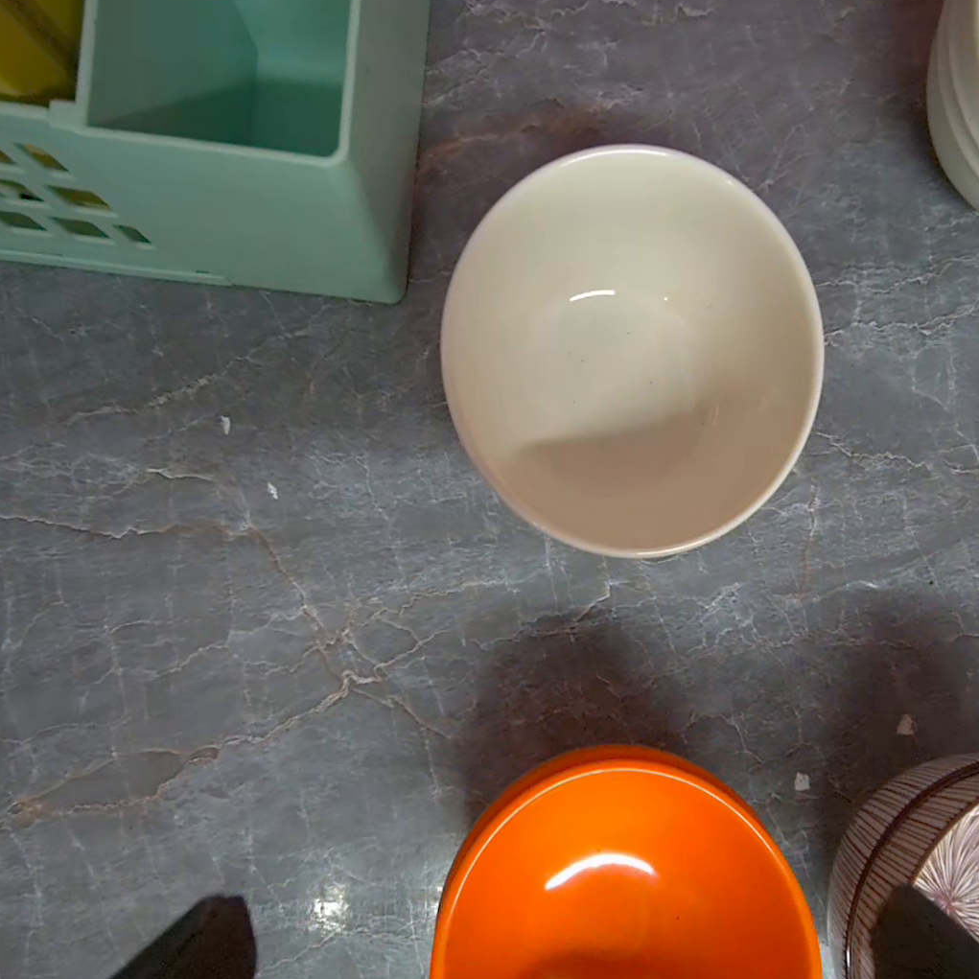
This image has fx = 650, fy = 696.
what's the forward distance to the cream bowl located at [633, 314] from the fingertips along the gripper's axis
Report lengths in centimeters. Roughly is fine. The cream bowl located at [633, 314]: 19cm.
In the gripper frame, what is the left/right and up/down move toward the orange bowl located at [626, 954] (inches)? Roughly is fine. Go 1in to the right and 5in down.
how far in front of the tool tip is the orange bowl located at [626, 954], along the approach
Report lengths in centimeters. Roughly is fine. 8cm or so.
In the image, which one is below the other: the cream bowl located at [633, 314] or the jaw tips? The jaw tips appear below the cream bowl located at [633, 314] in the image.
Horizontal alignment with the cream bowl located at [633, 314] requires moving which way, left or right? The cream bowl located at [633, 314]? right.
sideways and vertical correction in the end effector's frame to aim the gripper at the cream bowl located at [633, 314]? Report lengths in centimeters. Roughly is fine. It's 3cm to the right and 5cm up.
